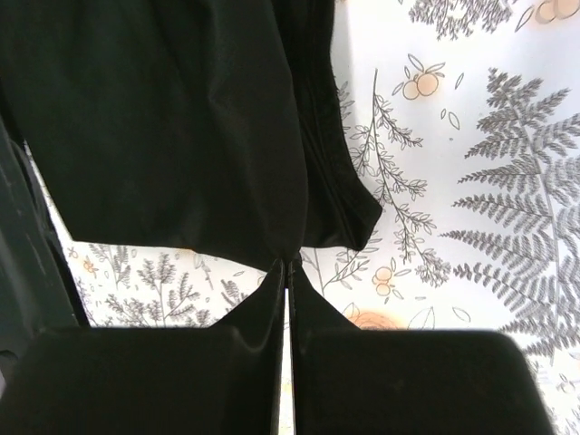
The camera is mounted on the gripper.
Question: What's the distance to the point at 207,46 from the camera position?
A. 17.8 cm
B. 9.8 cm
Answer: A.

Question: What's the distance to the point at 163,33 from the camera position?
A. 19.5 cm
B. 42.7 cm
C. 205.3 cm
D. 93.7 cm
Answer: A.

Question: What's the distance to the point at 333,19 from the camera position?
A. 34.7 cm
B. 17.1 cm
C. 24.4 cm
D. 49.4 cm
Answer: B.

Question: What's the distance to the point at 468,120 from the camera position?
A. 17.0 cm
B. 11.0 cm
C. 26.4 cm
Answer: A.

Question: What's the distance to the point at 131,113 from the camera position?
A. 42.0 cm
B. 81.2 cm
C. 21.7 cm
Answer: C.

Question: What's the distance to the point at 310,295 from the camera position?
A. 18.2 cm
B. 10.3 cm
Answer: B.

